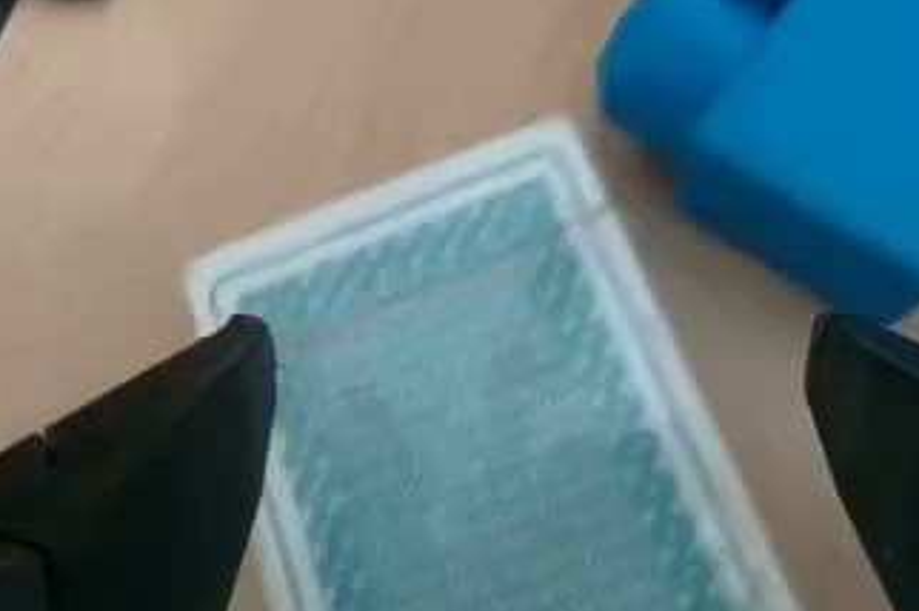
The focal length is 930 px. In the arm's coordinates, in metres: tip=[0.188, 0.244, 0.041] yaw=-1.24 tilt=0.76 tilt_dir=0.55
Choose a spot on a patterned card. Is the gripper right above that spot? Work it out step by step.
Patterned card: pixel (489, 401)
Spot straight below the gripper: (571, 406)
Offset right in the picture ≈ -0.012 m
Offset up in the picture ≈ 0.001 m
Picture right, in the arm's axes = (cos(yaw), sin(yaw)) = (cos(-1.24), sin(-1.24)) = (0.325, -0.946)
Picture up, in the arm's axes = (-sin(yaw), cos(yaw)) = (0.946, 0.325)
Move = offset right × picture right + offset up × picture up = -0.012 × (0.325, -0.946) + 0.001 × (0.946, 0.325) = (-0.003, 0.012) m
Target = tip + move = (0.188, 0.244) + (-0.003, 0.012) = (0.185, 0.256) m
Length of the move = √((-0.003)² + 0.012²) = 0.012 m
Lined up (within 0.02 m)? 0.012 < 0.02, so yes
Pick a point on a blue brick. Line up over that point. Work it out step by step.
Blue brick: pixel (889, 61)
Spot straight below the gripper: (571, 406)
Offset right in the picture ≈ 0.049 m
Offset up in the picture ≈ 0.042 m
Picture right, in the arm's axes = (cos(yaw), sin(yaw)) = (cos(-1.24), sin(-1.24)) = (0.325, -0.946)
Picture up, in the arm's axes = (-sin(yaw), cos(yaw)) = (0.946, 0.325)
Move = offset right × picture right + offset up × picture up = 0.049 × (0.325, -0.946) + 0.042 × (0.946, 0.325) = (0.056, -0.033) m
Target = tip + move = (0.188, 0.244) + (0.056, -0.033) = (0.244, 0.211) m
Length of the move = √(0.056² + (-0.033)²) = 0.065 m
Lined up before the move (within 0.02 m)? 0.065 ≥ 0.02, so no
